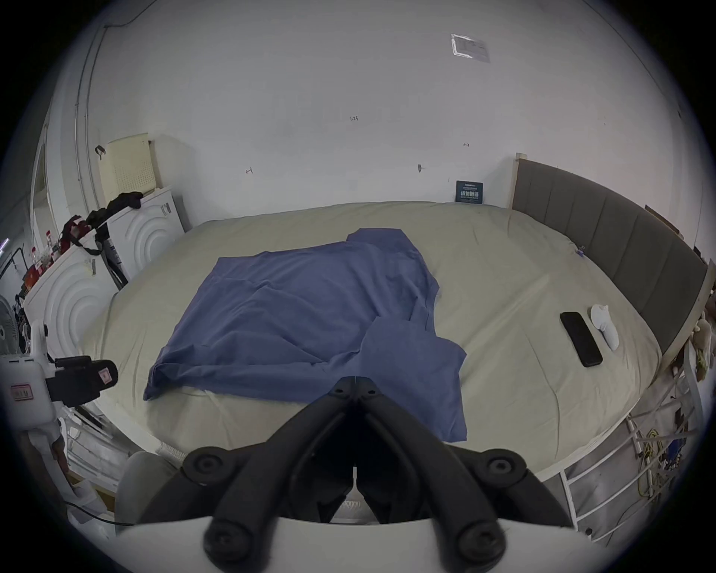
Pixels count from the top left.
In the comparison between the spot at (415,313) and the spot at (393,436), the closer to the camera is the spot at (393,436).
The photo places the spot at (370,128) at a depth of 0.898 m.
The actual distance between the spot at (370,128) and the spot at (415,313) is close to 1.009 m.
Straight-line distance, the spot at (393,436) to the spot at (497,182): 1.423 m.
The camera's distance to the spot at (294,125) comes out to 0.884 m.
